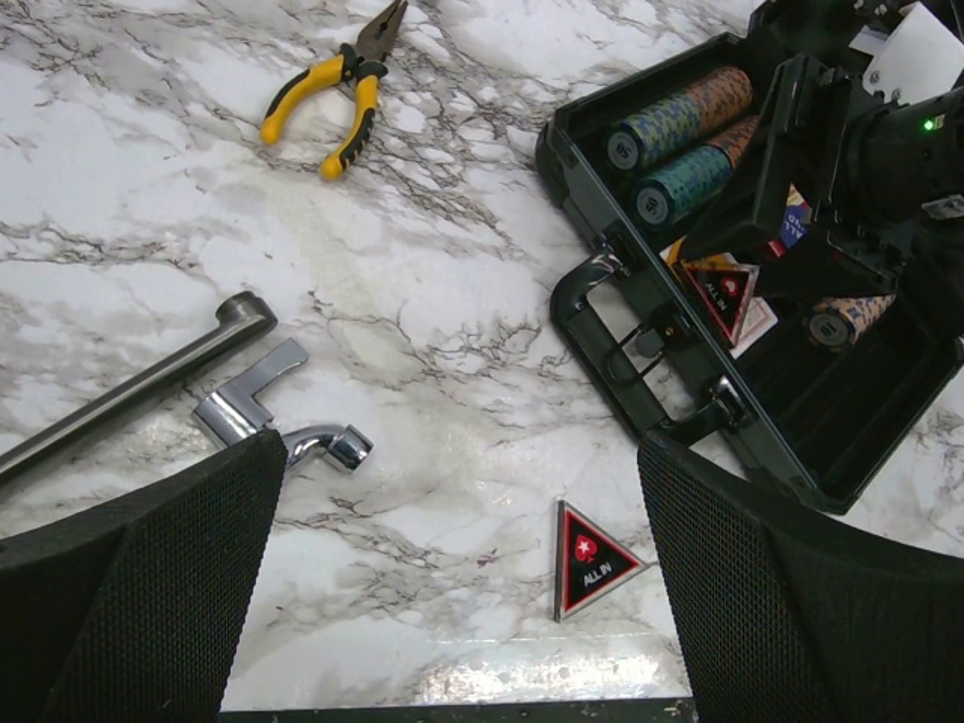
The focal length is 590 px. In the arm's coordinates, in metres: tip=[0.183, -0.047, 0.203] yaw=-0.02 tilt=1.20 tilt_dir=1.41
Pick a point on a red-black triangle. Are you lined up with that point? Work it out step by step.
Red-black triangle: at (594, 564)
Going straight down, the gripper lands at: (355, 503)
Gap right in the picture ≈ 0.143 m
Gap up in the picture ≈ -0.032 m
Picture right, in the arm's axes = (cos(yaw), sin(yaw)) = (cos(-0.02), sin(-0.02)) = (1.000, -0.020)
Picture up, in the arm's axes = (-sin(yaw), cos(yaw)) = (0.020, 1.000)
Move = gap right * picture right + gap up * picture up = 0.143 * (1.000, -0.020) + (-0.032) * (0.020, 1.000) = (0.142, -0.035) m
Target = tip + move = (0.183, -0.047) + (0.142, -0.035) = (0.325, -0.082) m
Distance to move = sqrt(0.142^2 + (-0.035)^2) = 0.146 m
Lined up (within 0.02 m)? 0.146 >= 0.02, so no
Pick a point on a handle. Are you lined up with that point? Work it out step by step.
Handle: at (372, 71)
Going straight down, the gripper lands at: (355, 503)
Gap right in the picture ≈ -0.011 m, after correcting for the viewing angle (in raw pixels, the point is right of the landing spot)
Gap up in the picture ≈ 0.277 m
Picture right, in the arm's axes = (cos(yaw), sin(yaw)) = (cos(-0.02), sin(-0.02)) = (1.000, -0.020)
Picture up, in the arm's axes = (-sin(yaw), cos(yaw)) = (0.020, 1.000)
Move = gap right * picture right + gap up * picture up = -0.011 * (1.000, -0.020) + 0.277 * (0.020, 1.000) = (-0.005, 0.277) m
Target = tip + move = (0.183, -0.047) + (-0.005, 0.277) = (0.178, 0.230) m
Distance to move = sqrt((-0.005)^2 + 0.277^2) = 0.277 m
Lined up (within 0.02 m)? 0.277 >= 0.02, so no
